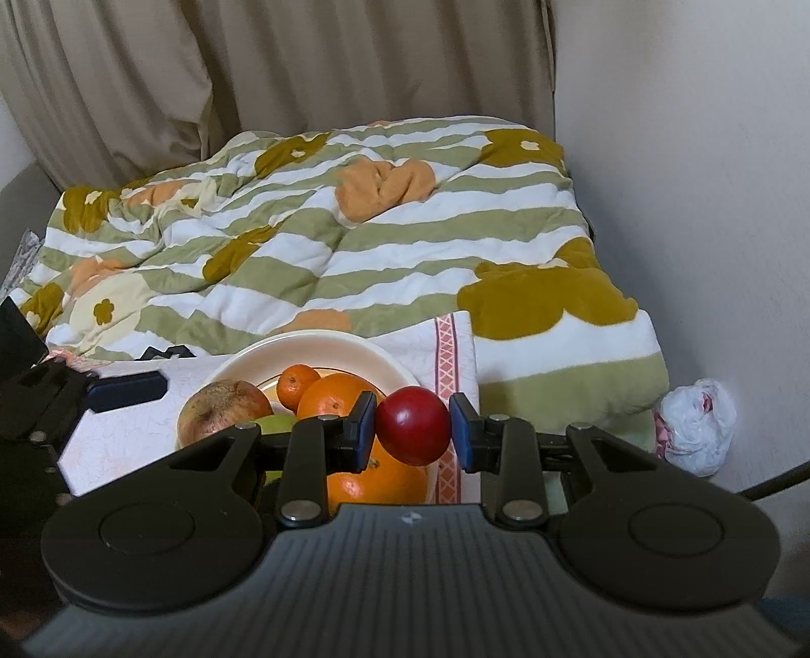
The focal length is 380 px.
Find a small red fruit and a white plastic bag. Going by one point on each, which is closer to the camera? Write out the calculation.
Small red fruit: at (411, 421), depth ≈ 12.7 cm
White plastic bag: at (698, 414), depth ≈ 45.1 cm
Depths: 12.7 < 45.1
Answer: small red fruit
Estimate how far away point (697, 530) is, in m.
0.041
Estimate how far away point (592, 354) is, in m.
0.374
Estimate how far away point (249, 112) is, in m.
1.120
